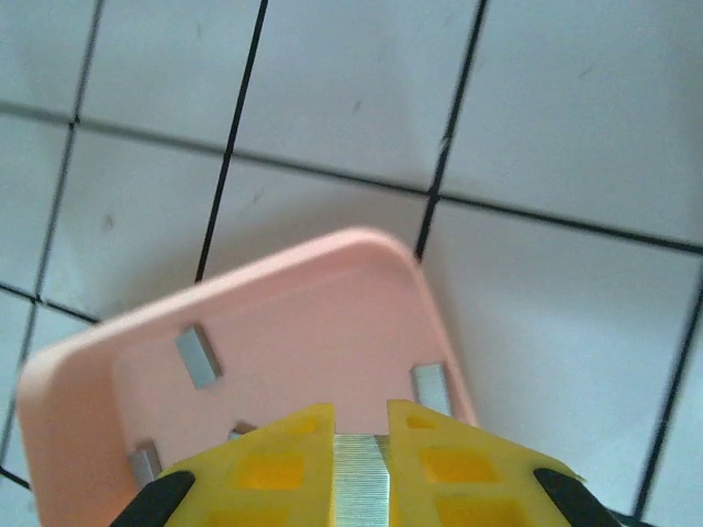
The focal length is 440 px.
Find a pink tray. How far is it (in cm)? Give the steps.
Location: (327, 321)
Endpoints: (23, 434), (439, 318)
Apparent size = sqrt((439 - 23)**2 + (434 - 318)**2) = 432 px
True size ~ 17.8 cm
Depth = focal length * true size / apparent size = 440 * 17.8 / 432 = 18.1 cm
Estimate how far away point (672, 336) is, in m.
0.152
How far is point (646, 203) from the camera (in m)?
0.156
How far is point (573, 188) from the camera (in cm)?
16.3
